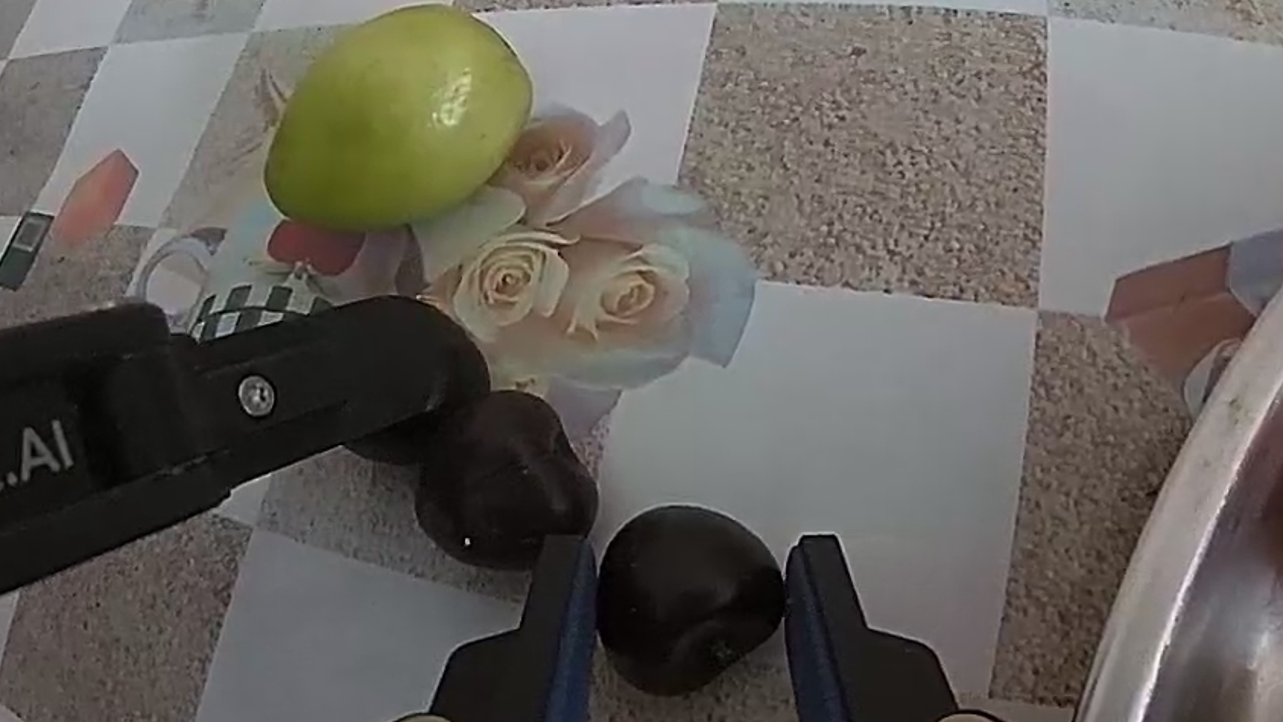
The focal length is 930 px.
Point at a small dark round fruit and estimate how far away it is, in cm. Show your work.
Position in the image: (687, 579)
Endpoints: (627, 524), (732, 663)
Apparent size = √((732 − 627)² + (663 − 524)²) = 174 px
Actual size ≈ 2.4 cm
Distance = focal length × actual size ÷ apparent size = 930 × 2.4 ÷ 174 = 12.8 cm
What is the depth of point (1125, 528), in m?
0.126
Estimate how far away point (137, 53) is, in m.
0.243
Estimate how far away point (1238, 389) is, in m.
0.098
